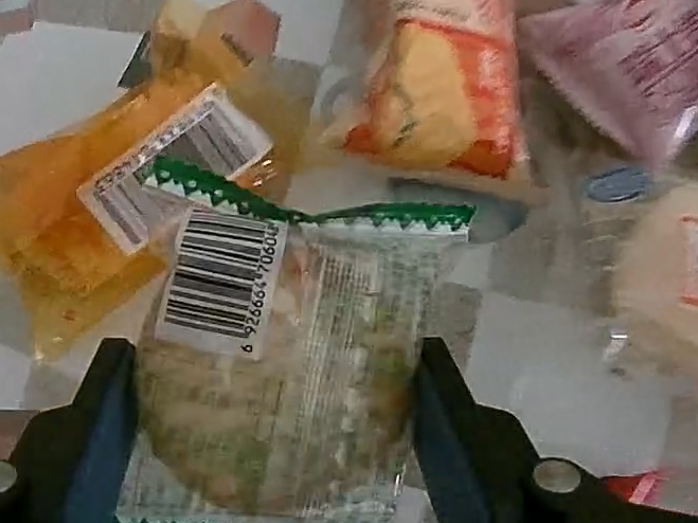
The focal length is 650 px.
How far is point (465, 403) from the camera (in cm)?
9.0
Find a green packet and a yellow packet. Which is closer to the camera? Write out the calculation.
Green packet: pixel (283, 331), depth ≈ 10.2 cm
Yellow packet: pixel (59, 212), depth ≈ 16.8 cm
Compare the depths: 10.2 < 16.8
Answer: green packet
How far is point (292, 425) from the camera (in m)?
0.10
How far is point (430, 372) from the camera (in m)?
0.10
